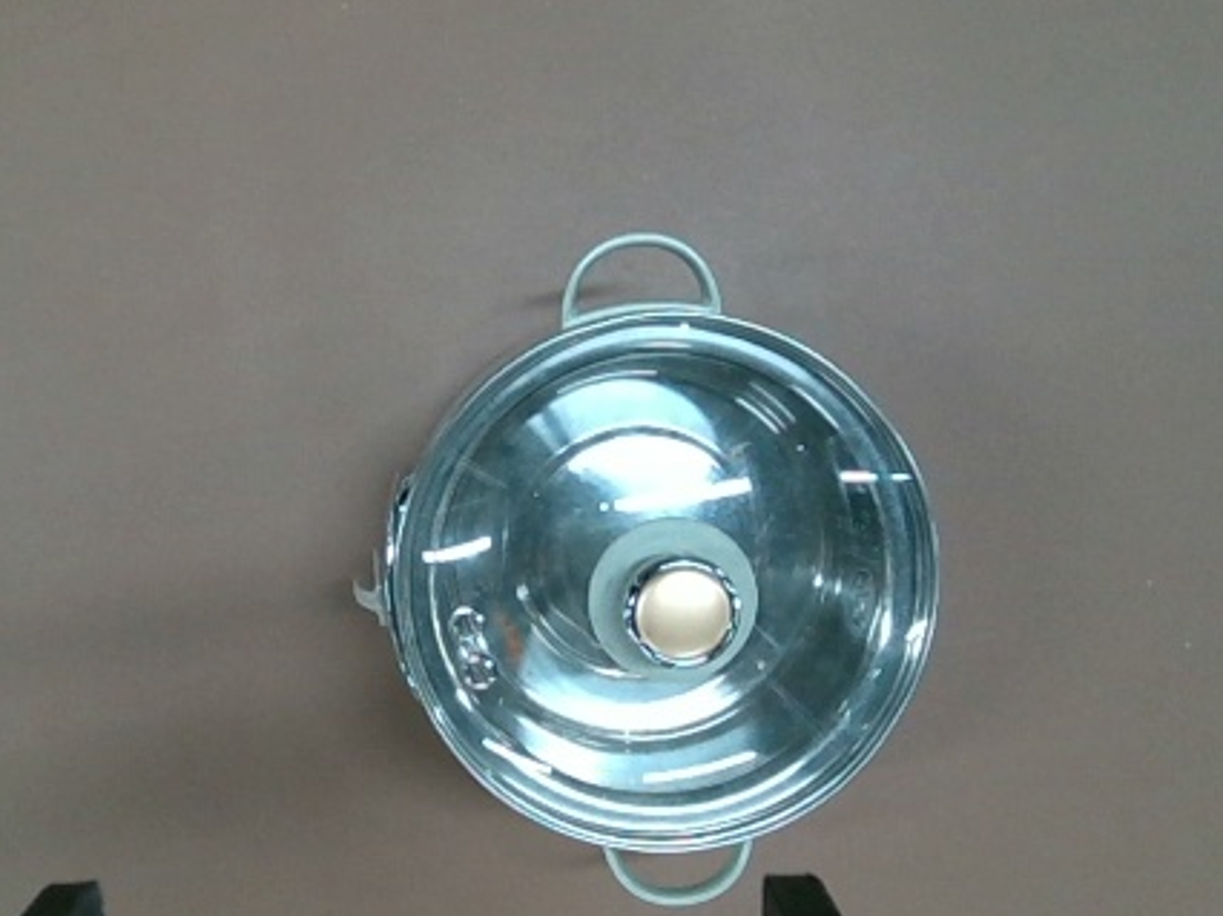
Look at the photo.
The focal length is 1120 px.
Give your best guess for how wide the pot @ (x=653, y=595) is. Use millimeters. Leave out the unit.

246

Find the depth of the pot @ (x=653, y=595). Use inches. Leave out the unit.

17.4

